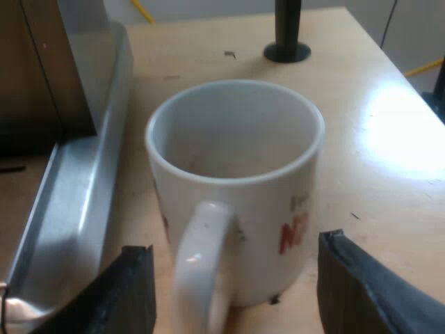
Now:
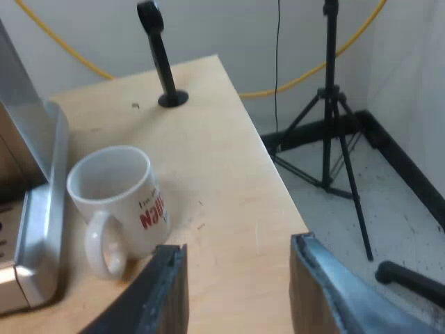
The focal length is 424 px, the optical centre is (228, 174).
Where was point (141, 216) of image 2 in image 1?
[284, 226]
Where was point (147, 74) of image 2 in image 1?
[247, 19]
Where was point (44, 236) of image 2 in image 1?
[79, 230]
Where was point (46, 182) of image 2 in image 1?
[92, 134]
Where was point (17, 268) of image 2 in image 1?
[9, 300]
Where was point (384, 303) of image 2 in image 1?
on the gripper
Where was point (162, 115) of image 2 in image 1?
[270, 70]
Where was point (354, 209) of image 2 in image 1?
hidden
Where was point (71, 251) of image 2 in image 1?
hidden
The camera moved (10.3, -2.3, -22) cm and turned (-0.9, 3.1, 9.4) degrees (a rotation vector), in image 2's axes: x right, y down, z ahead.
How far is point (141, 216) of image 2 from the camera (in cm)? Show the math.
Same point in image 1: (284, 226)
Lens distortion: small
With the camera's turn undone = (284, 226) rotated by (0.9, -3.1, -9.4) degrees = (268, 211)
Parallax in x = 268 - 141 = 127 px
Pixels from centre = 268 - 228 = 40 px
Depth = (focal length × move right - pixels from centre × move ahead) / parallax = (424 × 10.3 - 40 × (-22)) / 127 = (4367.2 - (-880)) / 127 = 5247.2 / 127 = 41.3 cm
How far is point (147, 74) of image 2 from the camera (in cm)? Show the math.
Same point in image 1: (247, 19)
Lens distortion: small
With the camera's turn undone = (247, 19) rotated by (0.9, -3.1, -9.4) degrees = (198, 12)
Parallax in y = 12 - 74 = -62 px
Pixels from centre = 12 - 174 = -162 px
Depth = (focal length × move down - pixels from centre × move ahead) / parallax = (424 × (-2.3) - (-162) × (-22)) / (-62) = (-975.2 - 3564) / (-62) = -4539.2 / (-62) = 73.2 cm
